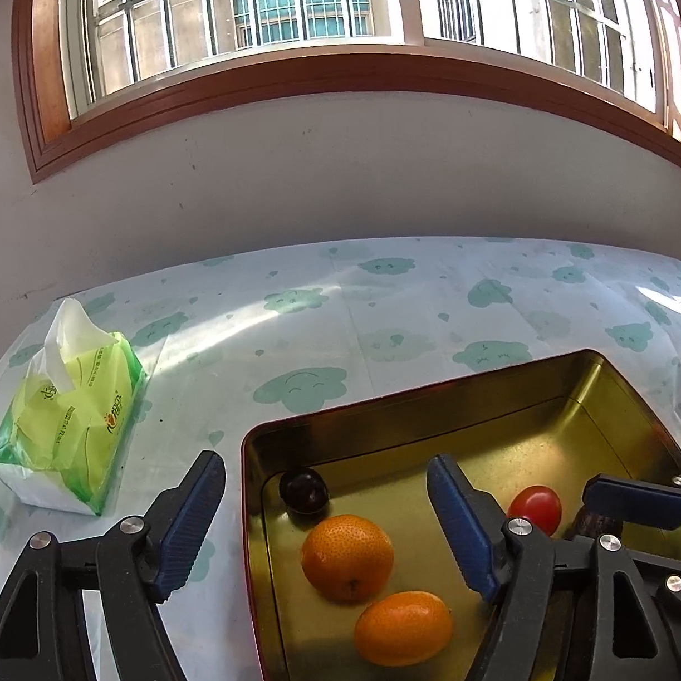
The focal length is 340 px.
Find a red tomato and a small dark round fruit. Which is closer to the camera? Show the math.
Red tomato: pixel (538, 504), depth ≈ 13.6 cm
Small dark round fruit: pixel (302, 489), depth ≈ 16.7 cm
Compare the depths: 13.6 < 16.7
Closer: red tomato
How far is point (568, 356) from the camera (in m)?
0.180
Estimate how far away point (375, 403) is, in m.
0.171
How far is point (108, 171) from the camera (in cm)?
45.4
